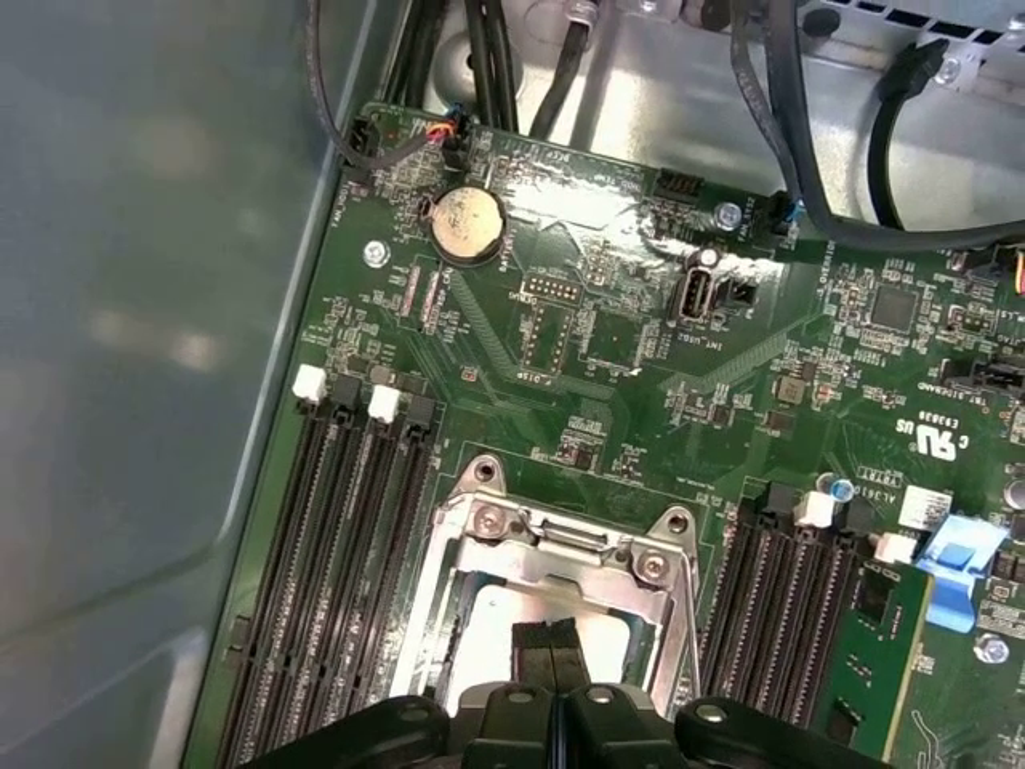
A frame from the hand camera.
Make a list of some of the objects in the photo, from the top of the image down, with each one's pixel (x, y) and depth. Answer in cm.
- black cable: [497, 32]; 19.2 cm
- black cable: [425, 56]; 20.0 cm
- black cable: [570, 58]; 19.9 cm
- black cable: [481, 60]; 19.3 cm
- silver screw: [950, 71]; 19.2 cm
- black cable: [396, 84]; 19.8 cm
- black cable: [788, 96]; 12.9 cm
- black cable: [418, 141]; 16.5 cm
- silver screw: [727, 217]; 17.9 cm
- silver screw: [375, 255]; 18.2 cm
- green motherboard: [630, 343]; 18.0 cm
- black memory slot: [314, 431]; 17.8 cm
- black memory slot: [380, 444]; 17.8 cm
- black memory slot: [324, 515]; 17.9 cm
- black memory slot: [402, 521]; 17.9 cm
- silver screw: [489, 521]; 17.4 cm
- blue plastic clip: [960, 551]; 17.1 cm
- black memory slot: [727, 595]; 17.4 cm
- silver screw: [988, 648]; 17.4 cm
- silver screw: [711, 713]; 10.6 cm

